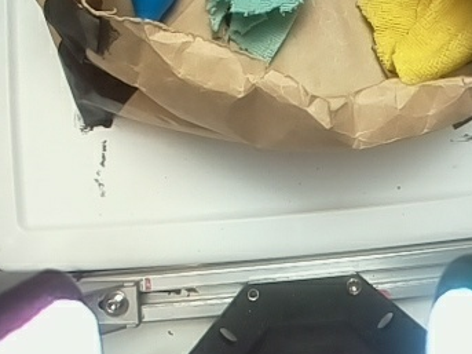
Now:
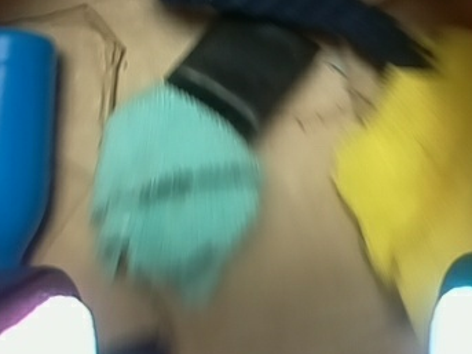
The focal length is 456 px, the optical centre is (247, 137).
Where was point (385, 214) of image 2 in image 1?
[391, 22]
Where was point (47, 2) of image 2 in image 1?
out of view
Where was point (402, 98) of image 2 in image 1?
out of view
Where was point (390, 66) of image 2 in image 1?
out of view
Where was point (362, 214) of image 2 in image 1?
[376, 23]
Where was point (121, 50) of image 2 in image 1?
out of view
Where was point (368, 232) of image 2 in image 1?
[378, 35]
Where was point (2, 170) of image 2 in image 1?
out of view
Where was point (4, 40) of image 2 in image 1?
out of view
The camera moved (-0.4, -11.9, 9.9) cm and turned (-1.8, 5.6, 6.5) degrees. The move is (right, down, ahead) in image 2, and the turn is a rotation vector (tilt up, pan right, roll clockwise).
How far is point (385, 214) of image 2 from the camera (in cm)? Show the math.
Same point in image 1: (391, 22)
Lens distortion: small
Corrected for the turn = (391, 22) rotated by (1.8, -5.6, -6.5) degrees = (330, -3)
Shift in y = -3 - 214 = -217 px
Pixels from centre = -3 - 137 = -140 px
Depth = (focal length · move down - pixels from centre · move ahead) / shift = (456 · (-11.9) - (-140) · 9.9) / (-217) = (-5426.4 - (-1386)) / (-217) = -4040.4 / (-217) = 18.6 cm
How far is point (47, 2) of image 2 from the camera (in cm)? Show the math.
Same point in image 1: out of view, so can't triangulate
Depth by eye ≈ 18.4 cm
